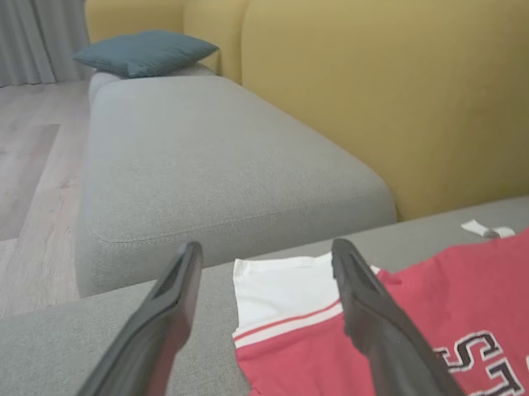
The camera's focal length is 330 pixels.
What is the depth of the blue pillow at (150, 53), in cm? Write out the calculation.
Physical size ≈ 65.1 cm
Edges: (75, 60), (218, 47)
Apparent size = √((218 - 75)² + (60 - 47)²) = 144 px
Distance from the camera = focal length · physical size / apparent size = 330 · 65.1 / 144 = 149.2 cm
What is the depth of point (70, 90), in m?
2.694
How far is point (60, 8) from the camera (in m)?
2.739
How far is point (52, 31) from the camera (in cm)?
279.3
